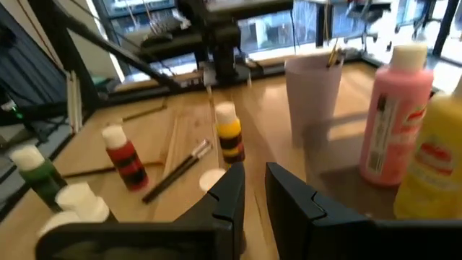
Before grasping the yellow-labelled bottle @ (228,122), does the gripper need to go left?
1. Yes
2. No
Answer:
1. Yes
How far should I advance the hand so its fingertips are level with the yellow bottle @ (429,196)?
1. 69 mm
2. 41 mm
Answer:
1. 69 mm
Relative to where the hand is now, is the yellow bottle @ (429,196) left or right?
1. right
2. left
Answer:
1. right
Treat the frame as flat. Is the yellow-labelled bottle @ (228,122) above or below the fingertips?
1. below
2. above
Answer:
2. above
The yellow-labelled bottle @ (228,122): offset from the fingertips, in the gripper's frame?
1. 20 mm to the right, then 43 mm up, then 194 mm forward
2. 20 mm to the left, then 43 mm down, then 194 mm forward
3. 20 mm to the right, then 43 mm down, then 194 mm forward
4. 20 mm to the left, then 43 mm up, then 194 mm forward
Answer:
2. 20 mm to the left, then 43 mm down, then 194 mm forward
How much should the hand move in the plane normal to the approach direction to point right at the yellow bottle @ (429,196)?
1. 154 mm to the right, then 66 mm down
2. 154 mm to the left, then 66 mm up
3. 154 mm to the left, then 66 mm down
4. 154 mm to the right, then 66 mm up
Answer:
1. 154 mm to the right, then 66 mm down
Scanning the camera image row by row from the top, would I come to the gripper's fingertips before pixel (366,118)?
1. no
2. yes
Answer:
1. no
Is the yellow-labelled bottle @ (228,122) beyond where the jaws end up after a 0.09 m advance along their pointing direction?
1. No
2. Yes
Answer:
2. Yes
